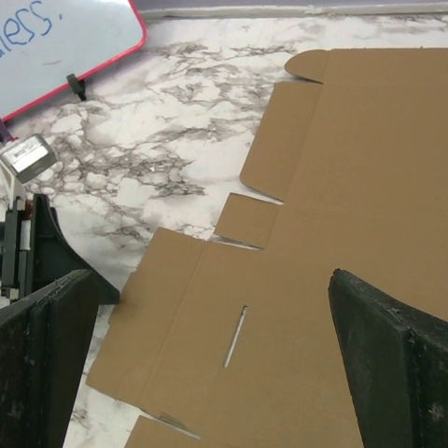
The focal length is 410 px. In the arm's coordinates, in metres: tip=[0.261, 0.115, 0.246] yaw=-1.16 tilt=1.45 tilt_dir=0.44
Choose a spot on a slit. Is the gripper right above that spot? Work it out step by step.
Slit: pixel (245, 310)
Spot straight below the gripper: (300, 395)
Gap right in the picture ≈ -0.045 m
Gap up in the picture ≈ 0.080 m
Picture right, in the arm's axes = (cos(yaw), sin(yaw)) = (cos(-1.16), sin(-1.16)) = (0.399, -0.917)
Picture up, in the arm's axes = (-sin(yaw), cos(yaw)) = (0.917, 0.399)
Move = gap right × picture right + gap up × picture up = -0.045 × (0.399, -0.917) + 0.080 × (0.917, 0.399) = (0.055, 0.073) m
New position = tip + move = (0.261, 0.115) + (0.055, 0.073) = (0.316, 0.188) m
Length of the move = √(0.055² + 0.073²) = 0.091 m
Lined up (within 0.02 m)? 0.091 ≥ 0.02, so no
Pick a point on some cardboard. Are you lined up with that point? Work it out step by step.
Cardboard: pixel (434, 154)
Spot straight below the gripper: (300, 395)
Gap right in the picture ≈ 0.163 m
Gap up in the picture ≈ 0.224 m
Picture right, in the arm's axes = (cos(yaw), sin(yaw)) = (cos(-1.16), sin(-1.16)) = (0.399, -0.917)
Picture up, in the arm's axes = (-sin(yaw), cos(yaw)) = (0.917, 0.399)
Move = gap right × picture right + gap up × picture up = 0.163 × (0.399, -0.917) + 0.224 × (0.917, 0.399) = (0.270, -0.060) m
New position = tip + move = (0.261, 0.115) + (0.270, -0.060) = (0.531, 0.055) m
Length of the move = √(0.270² + (-0.060)²) = 0.277 m
Lined up (within 0.02 m)? 0.277 ≥ 0.02, so no
